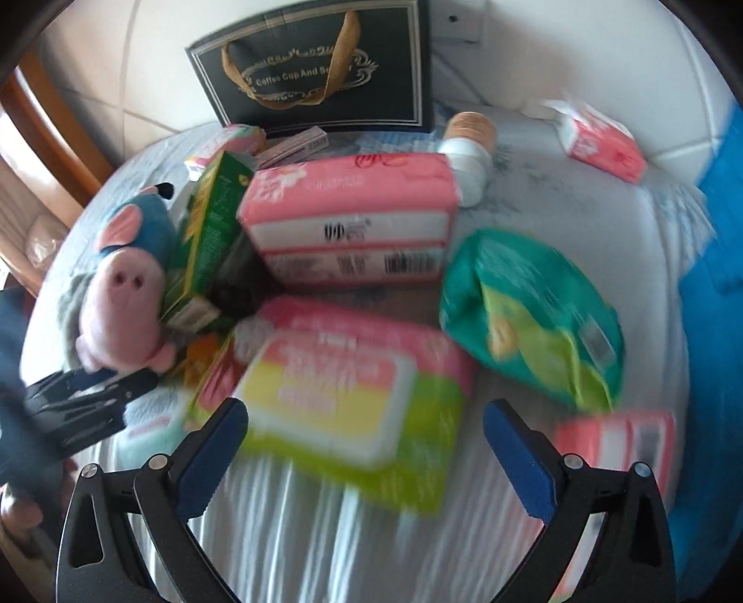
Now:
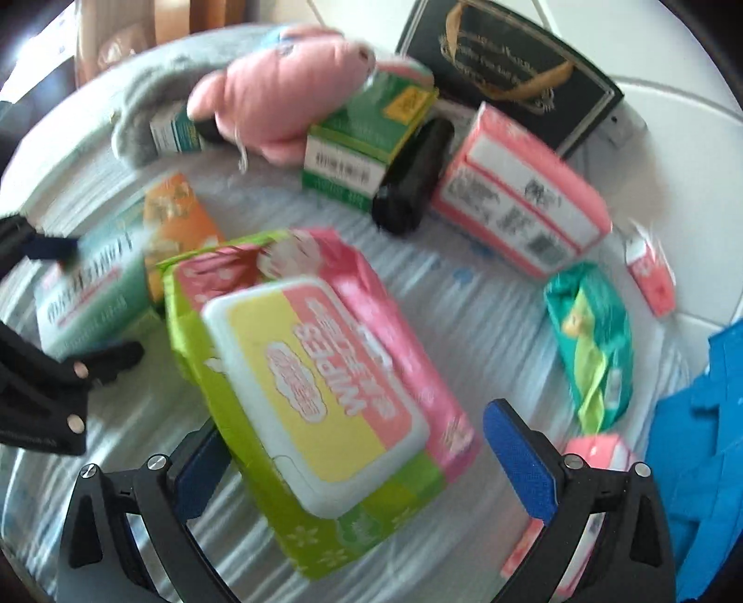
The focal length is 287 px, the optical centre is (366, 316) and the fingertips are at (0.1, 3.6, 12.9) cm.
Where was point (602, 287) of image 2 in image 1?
[506, 254]
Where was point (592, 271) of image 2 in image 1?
[480, 244]
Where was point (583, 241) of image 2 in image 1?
[438, 233]
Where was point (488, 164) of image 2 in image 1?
[277, 244]
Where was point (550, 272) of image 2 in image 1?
[437, 276]
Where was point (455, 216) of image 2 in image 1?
[308, 286]
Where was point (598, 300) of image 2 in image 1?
[511, 277]
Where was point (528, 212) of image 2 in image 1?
[351, 251]
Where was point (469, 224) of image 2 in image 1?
[324, 285]
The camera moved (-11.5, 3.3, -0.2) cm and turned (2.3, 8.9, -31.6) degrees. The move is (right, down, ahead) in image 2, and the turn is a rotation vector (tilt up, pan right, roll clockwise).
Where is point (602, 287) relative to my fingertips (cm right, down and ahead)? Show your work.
Match in image 1: (506, 254)
Lens distortion: too large to triangulate
Estimated depth ≈ 15.8 cm
Right of the camera ≈ 17.5 cm
Down from the camera ≈ -2.1 cm
From the fingertips = (right, down, depth) - fingertips = (17.5, -2.1, 15.8) - (0.1, 3.6, 12.9) = (17.4, -5.7, 2.9) cm
Would closing now pinch that exact spot? no
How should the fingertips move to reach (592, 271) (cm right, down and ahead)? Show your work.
Match in image 1: (480, 244)
Lens distortion: too large to triangulate
Estimated depth ≈ 16.2 cm
Right of the camera ≈ 16.8 cm
Down from the camera ≈ -3.4 cm
From the fingertips = (right, down, depth) - fingertips = (16.8, -3.4, 16.2) - (0.1, 3.6, 12.9) = (16.7, -7.0, 3.3) cm
Would closing now pinch that exact spot? no
